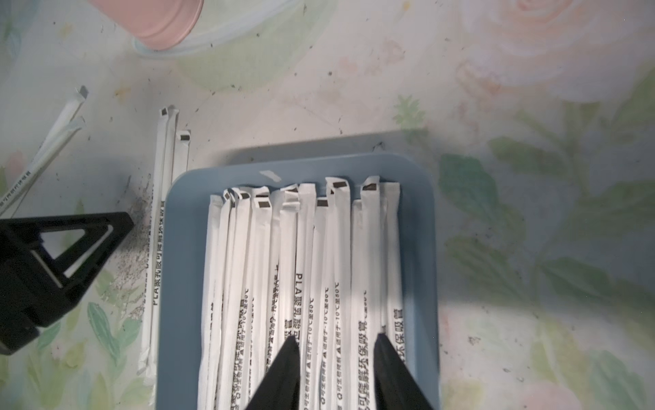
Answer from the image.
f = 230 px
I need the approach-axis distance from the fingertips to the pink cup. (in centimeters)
20.4
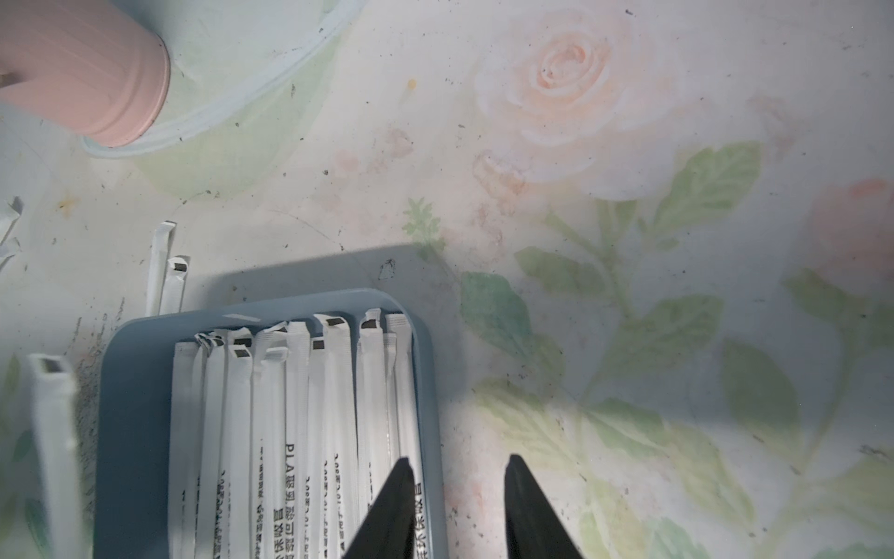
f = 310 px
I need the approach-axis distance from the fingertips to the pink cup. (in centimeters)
17.5
